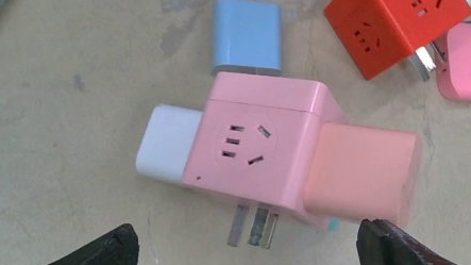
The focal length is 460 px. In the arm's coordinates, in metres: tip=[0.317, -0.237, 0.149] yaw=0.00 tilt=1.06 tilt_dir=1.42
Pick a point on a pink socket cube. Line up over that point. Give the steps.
Pink socket cube: at (265, 116)
Where the gripper would land: (205, 233)
Error right in the picture ≈ 0.014 m
Error up in the picture ≈ 0.051 m
Picture right, in the arm's axes = (cos(yaw), sin(yaw)) = (cos(0.00), sin(0.00)) = (1.000, 0.000)
Picture up, in the arm's axes = (-sin(yaw), cos(yaw)) = (0.000, 1.000)
Move = error right × picture right + error up × picture up = 0.014 × (1.000, 0.000) + 0.051 × (0.000, 1.000) = (0.014, 0.051) m
Target = tip + move = (0.317, -0.237) + (0.014, 0.051) = (0.331, -0.186) m
Distance to move = √(0.014² + 0.051²) = 0.053 m
Lined up before the move (within 0.02 m)? 0.053 ≥ 0.02, so no
